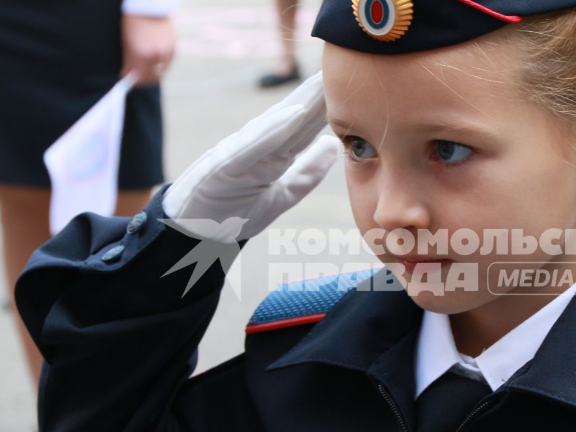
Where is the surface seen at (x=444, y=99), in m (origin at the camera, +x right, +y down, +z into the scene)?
(0.15, -0.11, 1.30)

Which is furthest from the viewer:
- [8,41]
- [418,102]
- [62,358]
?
[8,41]

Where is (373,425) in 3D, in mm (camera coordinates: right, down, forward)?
(92, 226, 1485)

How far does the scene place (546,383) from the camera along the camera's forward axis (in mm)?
1353

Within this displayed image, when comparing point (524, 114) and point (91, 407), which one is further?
point (91, 407)

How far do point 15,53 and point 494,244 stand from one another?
74.0 inches

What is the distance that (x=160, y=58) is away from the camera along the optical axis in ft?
9.92

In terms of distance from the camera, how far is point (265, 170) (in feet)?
5.40

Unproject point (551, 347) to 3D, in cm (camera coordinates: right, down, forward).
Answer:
(27, 13, 139)

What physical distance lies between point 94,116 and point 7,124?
0.36 m

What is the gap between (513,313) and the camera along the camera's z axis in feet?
4.93

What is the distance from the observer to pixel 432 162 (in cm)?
133

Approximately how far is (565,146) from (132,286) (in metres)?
0.53

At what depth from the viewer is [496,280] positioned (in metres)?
1.40

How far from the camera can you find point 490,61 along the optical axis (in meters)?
1.31

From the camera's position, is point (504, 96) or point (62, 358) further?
point (62, 358)

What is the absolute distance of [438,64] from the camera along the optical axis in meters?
1.30

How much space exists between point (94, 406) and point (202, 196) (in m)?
0.27

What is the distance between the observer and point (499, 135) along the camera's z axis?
131 cm

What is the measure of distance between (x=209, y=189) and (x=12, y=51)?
1.53m

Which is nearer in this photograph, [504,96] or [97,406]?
[504,96]

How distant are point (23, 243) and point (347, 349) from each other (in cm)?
182

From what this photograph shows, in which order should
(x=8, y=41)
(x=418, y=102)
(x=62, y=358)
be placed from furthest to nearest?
(x=8, y=41) > (x=62, y=358) > (x=418, y=102)
